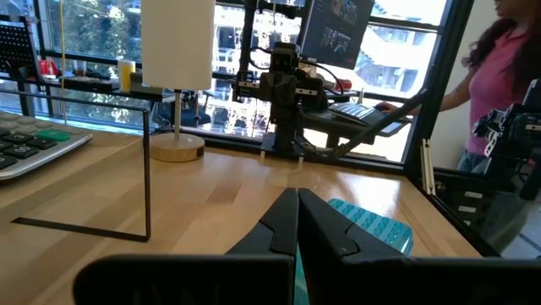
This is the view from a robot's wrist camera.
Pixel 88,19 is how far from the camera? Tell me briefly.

About 2.50 m from the camera.

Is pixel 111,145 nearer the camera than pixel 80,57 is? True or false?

True.

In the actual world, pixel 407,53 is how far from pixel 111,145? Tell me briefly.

Roughly 2.98 m.

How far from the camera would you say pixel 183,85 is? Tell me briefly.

Roughly 0.61 m.

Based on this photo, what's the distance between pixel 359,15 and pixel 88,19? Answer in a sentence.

The distance is about 2.52 m.

